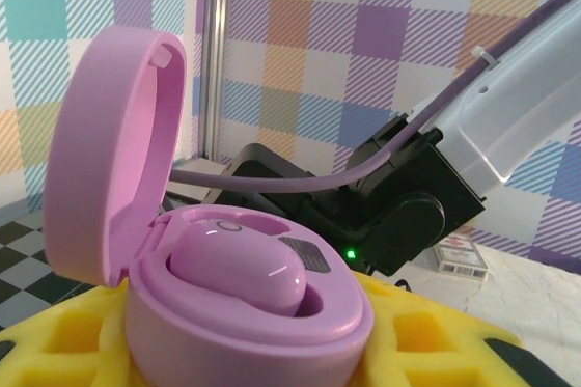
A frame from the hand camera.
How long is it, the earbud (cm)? 2.1 cm
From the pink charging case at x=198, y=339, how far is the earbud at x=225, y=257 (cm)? 1.2 cm
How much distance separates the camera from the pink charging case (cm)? 4.9 cm
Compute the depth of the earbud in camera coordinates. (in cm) 5.8 cm
